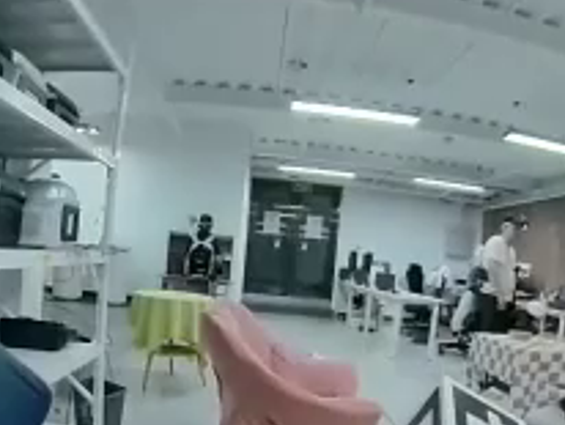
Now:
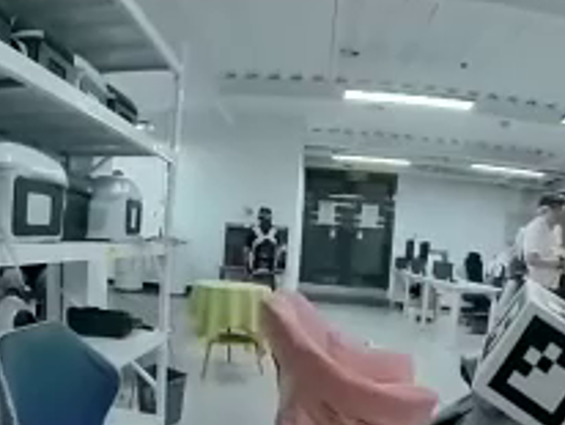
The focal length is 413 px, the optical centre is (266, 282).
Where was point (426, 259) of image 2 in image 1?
[369, 270]
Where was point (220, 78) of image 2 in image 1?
[168, 84]
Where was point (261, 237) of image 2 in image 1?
[196, 243]
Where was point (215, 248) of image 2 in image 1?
[157, 256]
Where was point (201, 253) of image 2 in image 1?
[142, 262]
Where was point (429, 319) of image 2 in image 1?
[371, 329]
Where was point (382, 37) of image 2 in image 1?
[331, 50]
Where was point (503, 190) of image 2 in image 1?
[444, 204]
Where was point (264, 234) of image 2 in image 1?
[200, 240]
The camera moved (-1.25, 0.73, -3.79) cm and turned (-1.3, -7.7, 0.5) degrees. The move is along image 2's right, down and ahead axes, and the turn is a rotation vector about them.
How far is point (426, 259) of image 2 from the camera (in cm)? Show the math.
In image 1: (369, 270)
Lens distortion: small
Corrected for the turn = (369, 270) rotated by (1.3, 7.7, -0.5) degrees = (430, 259)
Disparity in x = 430 - 426 = 4 px, too small to triangulate
Depth by eye ~ 478.9 cm
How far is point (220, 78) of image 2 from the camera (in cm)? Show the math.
In image 1: (168, 84)
Lens distortion: too large to triangulate
Depth by eye ~ 437.6 cm
